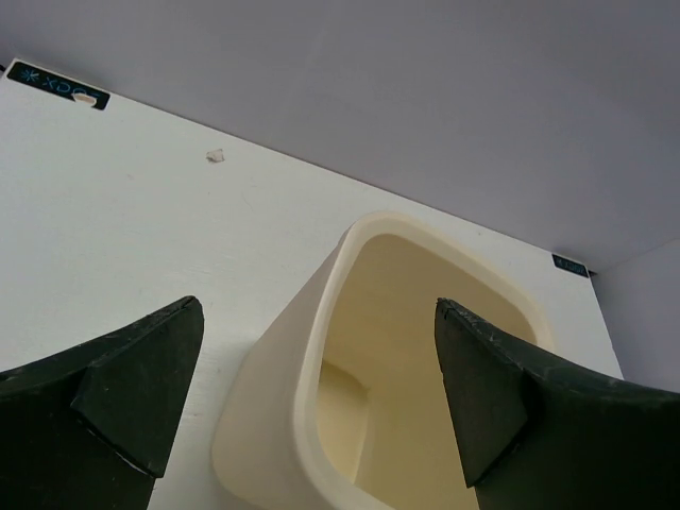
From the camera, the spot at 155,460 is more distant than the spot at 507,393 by 2.6 centimeters.
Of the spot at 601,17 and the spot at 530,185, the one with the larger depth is the spot at 530,185.
